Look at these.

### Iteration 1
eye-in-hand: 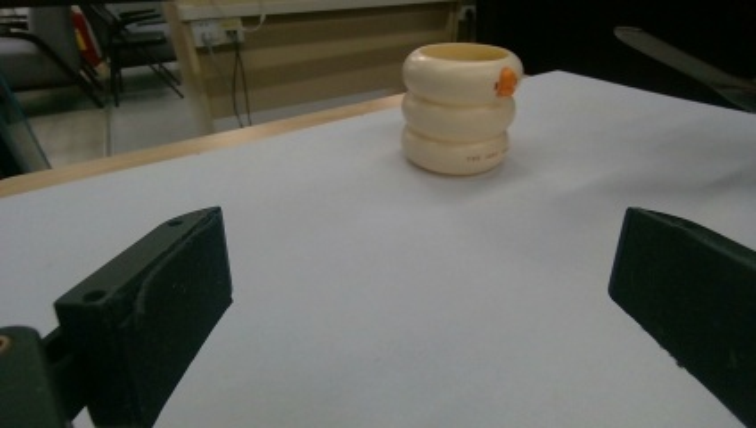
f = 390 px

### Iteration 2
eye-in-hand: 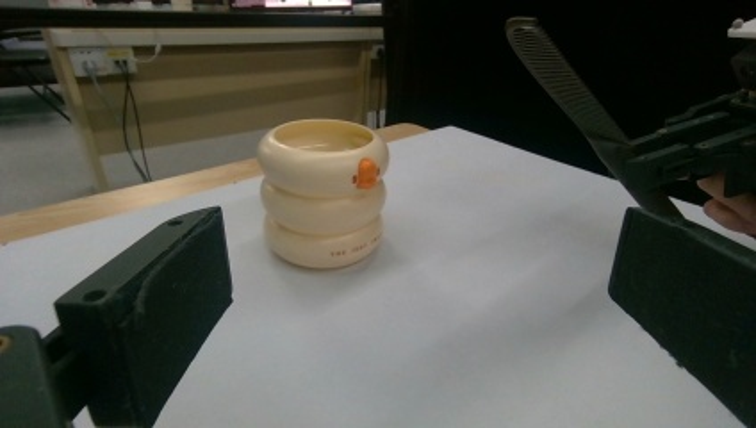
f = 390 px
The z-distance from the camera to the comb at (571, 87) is 9.7 inches.
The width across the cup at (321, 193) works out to 3.9 inches.
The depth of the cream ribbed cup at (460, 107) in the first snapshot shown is 12.6 inches.
